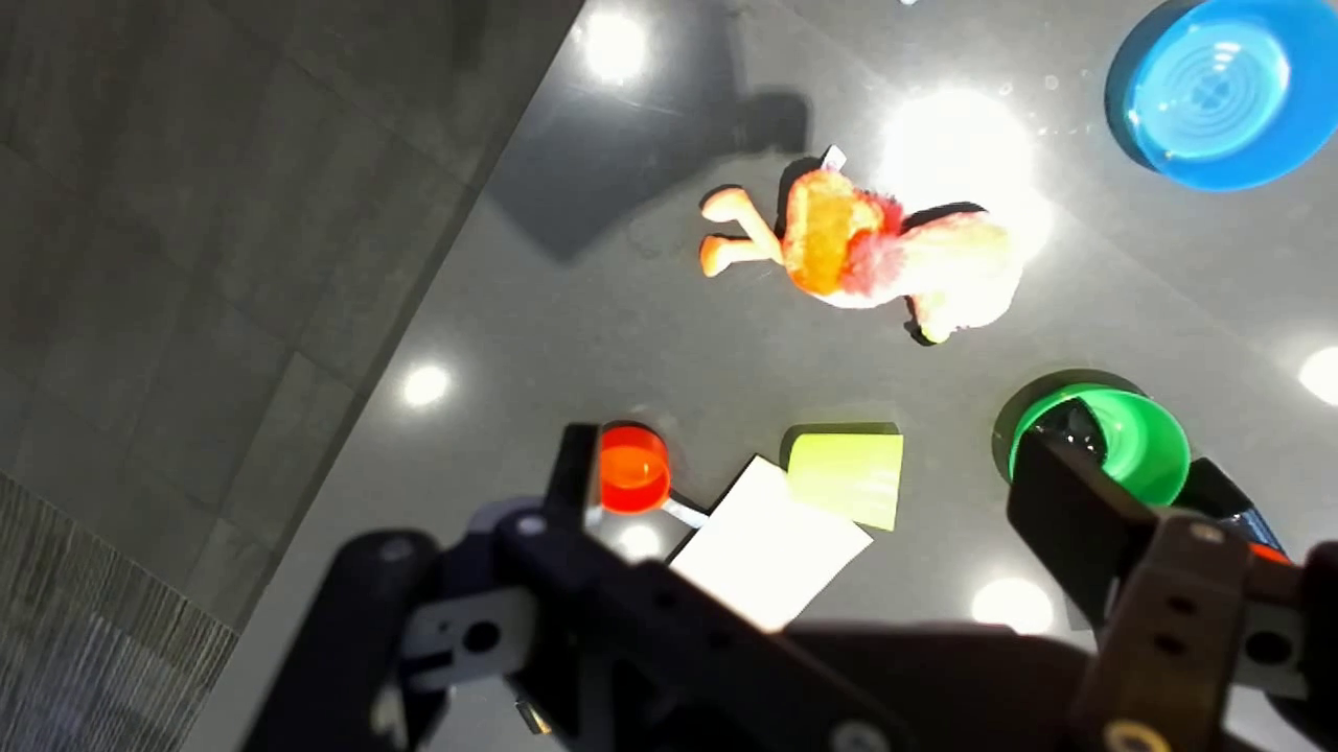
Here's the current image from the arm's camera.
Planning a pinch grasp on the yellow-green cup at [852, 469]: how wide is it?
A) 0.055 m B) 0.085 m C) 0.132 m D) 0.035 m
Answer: B) 0.085 m
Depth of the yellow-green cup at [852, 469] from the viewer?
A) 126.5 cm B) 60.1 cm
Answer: B) 60.1 cm
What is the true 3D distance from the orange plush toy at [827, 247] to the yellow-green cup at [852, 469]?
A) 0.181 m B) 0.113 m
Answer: A) 0.181 m
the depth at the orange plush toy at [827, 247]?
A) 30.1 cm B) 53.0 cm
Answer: B) 53.0 cm
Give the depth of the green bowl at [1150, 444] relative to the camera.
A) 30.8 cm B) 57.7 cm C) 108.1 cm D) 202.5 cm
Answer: B) 57.7 cm
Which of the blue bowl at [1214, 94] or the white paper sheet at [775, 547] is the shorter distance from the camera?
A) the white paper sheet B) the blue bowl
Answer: B) the blue bowl
